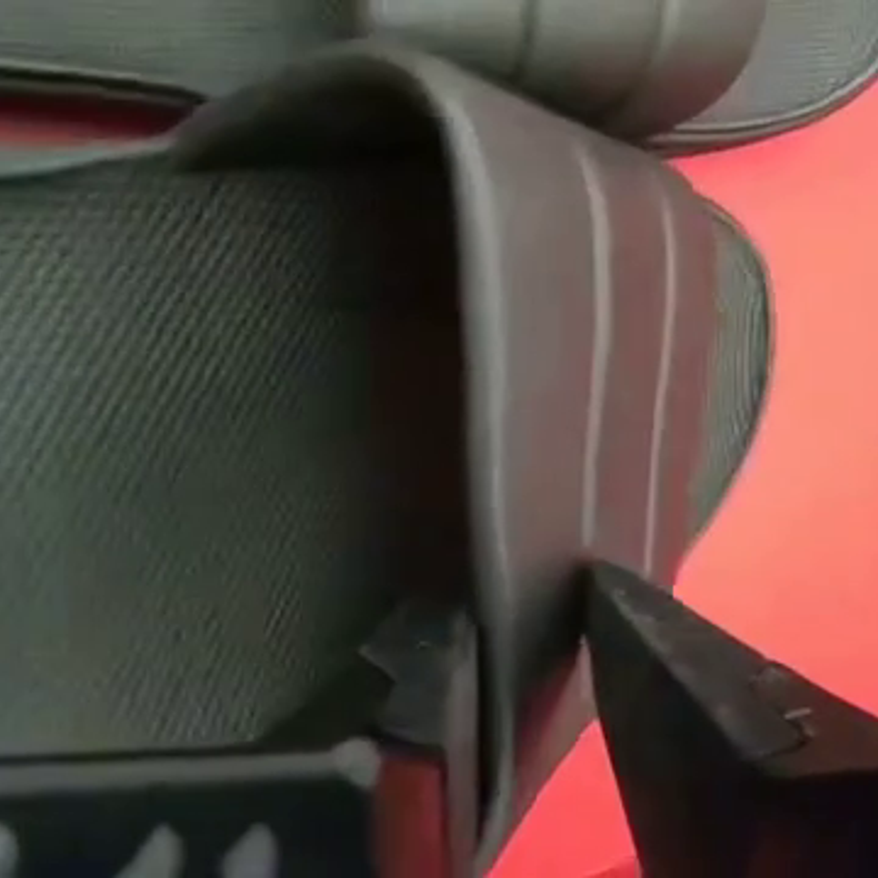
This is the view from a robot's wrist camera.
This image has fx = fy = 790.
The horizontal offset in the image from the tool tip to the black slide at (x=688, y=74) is 30 millimetres to the right.
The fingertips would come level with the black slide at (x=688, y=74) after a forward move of 59 millimetres.
